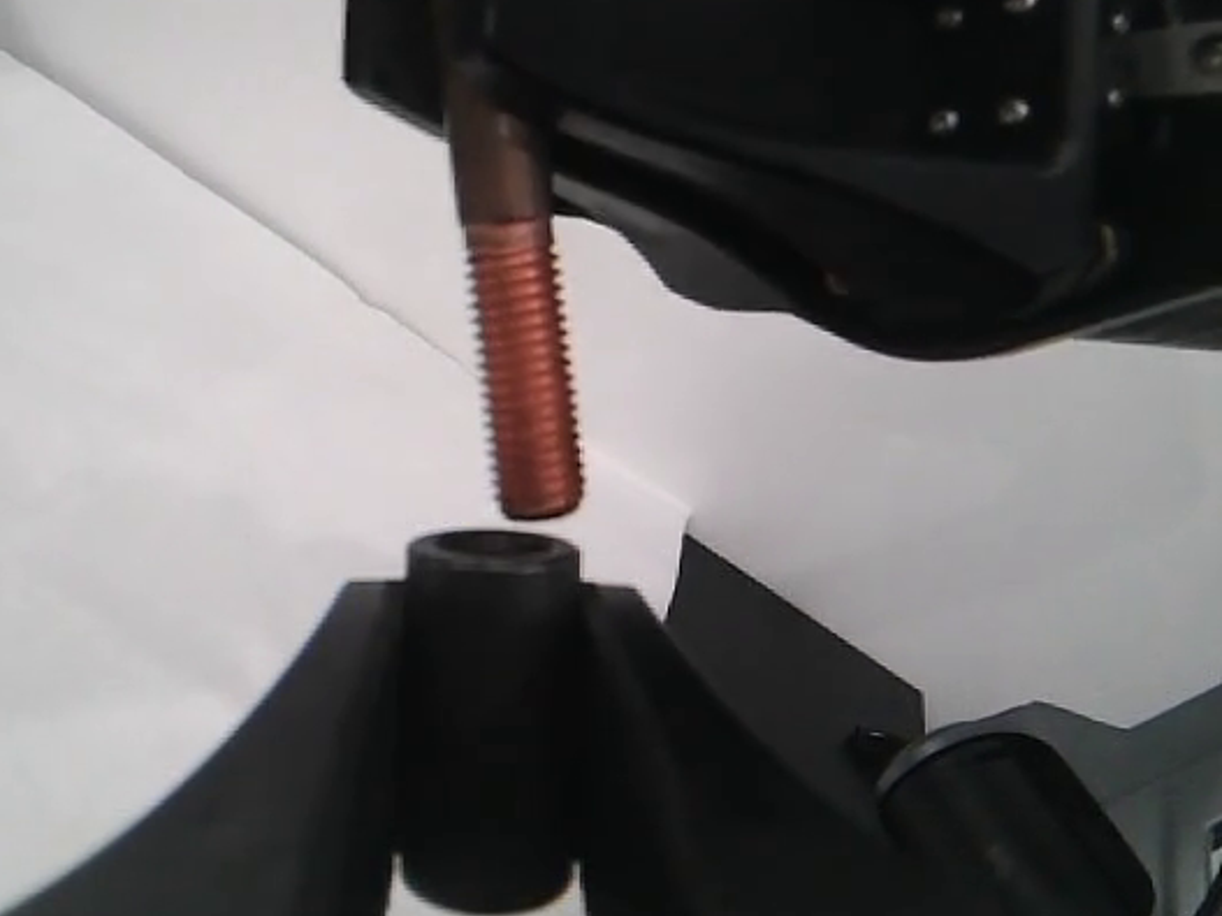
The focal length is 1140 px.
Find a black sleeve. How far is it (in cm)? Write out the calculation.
Pixel: (490, 757)
Edge pixels: (486, 915), (497, 532)
Apparent size = sqrt((497 - 486)^2 + (915 - 532)^2) = 383 px
Physical size ≈ 3.4 cm
Depth = focal length * physical size / apparent size = 1140 * 3.4 / 383 = 10.1 cm
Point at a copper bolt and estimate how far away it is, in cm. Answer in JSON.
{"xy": [518, 365], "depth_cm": 10.3}
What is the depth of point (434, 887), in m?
0.103
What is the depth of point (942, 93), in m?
0.105
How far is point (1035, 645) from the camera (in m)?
0.684
